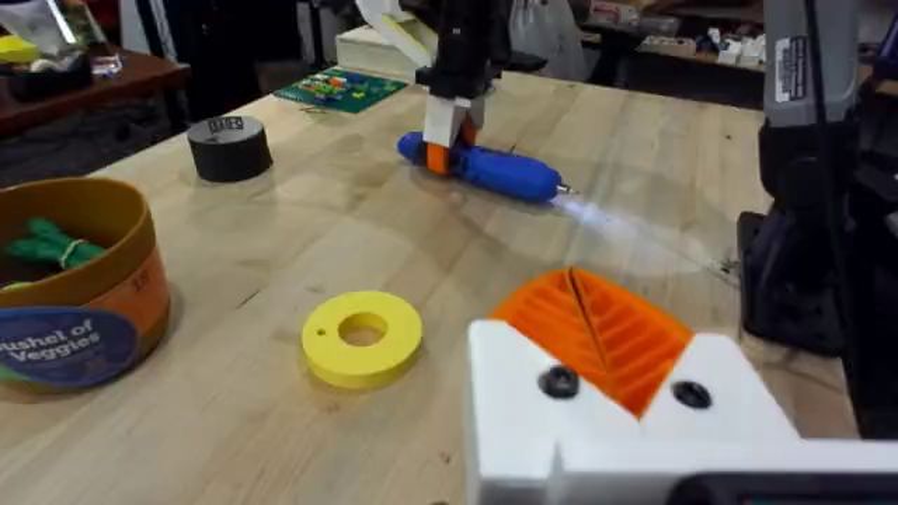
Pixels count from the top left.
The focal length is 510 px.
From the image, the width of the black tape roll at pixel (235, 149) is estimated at 8.2 cm.
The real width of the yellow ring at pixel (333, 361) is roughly 8.5 cm.
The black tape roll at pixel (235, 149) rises 4.6 cm from the tabletop.
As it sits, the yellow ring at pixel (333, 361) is 1.6 cm tall.
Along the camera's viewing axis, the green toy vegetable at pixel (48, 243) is 37.0 cm out.
